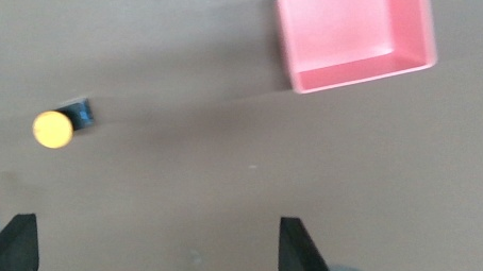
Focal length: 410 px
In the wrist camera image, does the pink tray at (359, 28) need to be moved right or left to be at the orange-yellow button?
left
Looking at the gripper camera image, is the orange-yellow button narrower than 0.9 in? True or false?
false
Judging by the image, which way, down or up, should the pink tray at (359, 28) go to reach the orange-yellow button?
down
